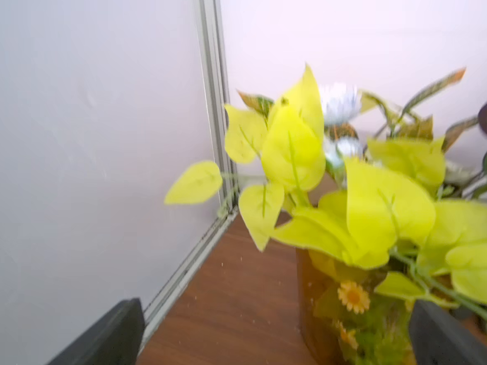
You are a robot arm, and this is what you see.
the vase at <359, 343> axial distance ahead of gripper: 8.2 centimeters
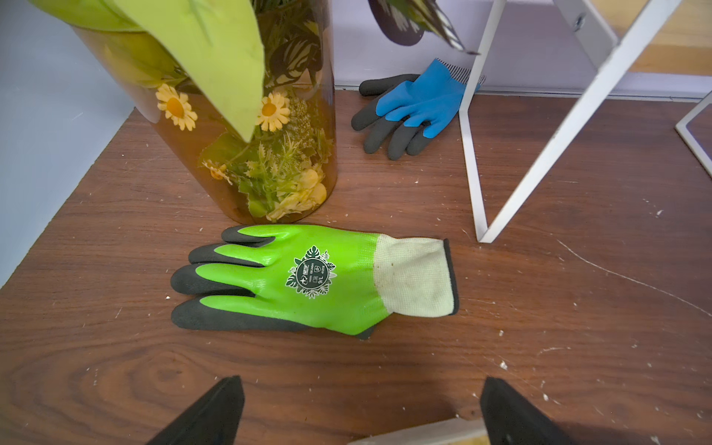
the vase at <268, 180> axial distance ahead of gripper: 14.6 centimeters
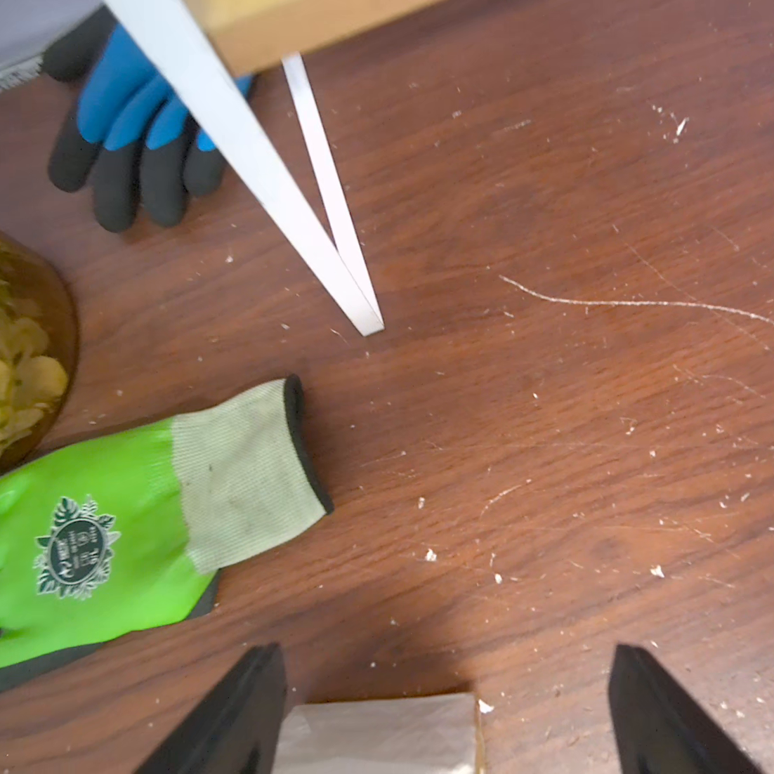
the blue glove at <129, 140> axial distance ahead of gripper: 22.5 centimeters
